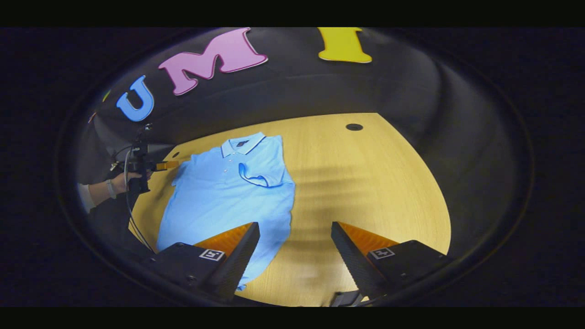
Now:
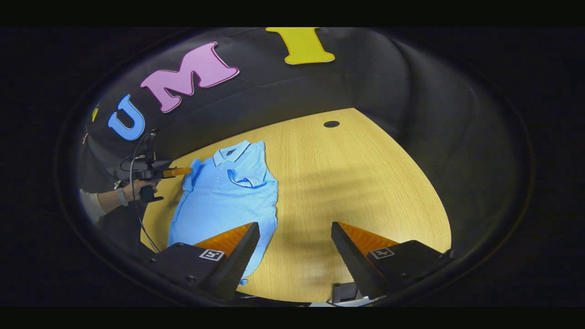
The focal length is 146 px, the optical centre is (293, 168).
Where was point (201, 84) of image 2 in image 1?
[223, 68]
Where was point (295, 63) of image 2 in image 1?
[329, 59]
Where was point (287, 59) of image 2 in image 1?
[321, 54]
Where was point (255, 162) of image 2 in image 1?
[270, 158]
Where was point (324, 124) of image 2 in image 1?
[346, 126]
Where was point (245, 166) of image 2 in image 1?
[258, 161]
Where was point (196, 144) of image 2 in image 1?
[204, 130]
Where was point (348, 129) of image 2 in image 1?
[371, 134]
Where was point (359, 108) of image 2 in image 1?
[383, 115]
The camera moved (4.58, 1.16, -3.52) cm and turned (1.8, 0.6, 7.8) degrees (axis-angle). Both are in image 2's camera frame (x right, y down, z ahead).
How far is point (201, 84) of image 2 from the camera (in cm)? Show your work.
In image 1: (223, 68)
Lens distortion: too large to triangulate
Depth by eye ≈ 36.4 cm
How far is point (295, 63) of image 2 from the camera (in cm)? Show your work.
In image 1: (329, 59)
Lens distortion: too large to triangulate
Depth by eye ≈ 37.3 cm
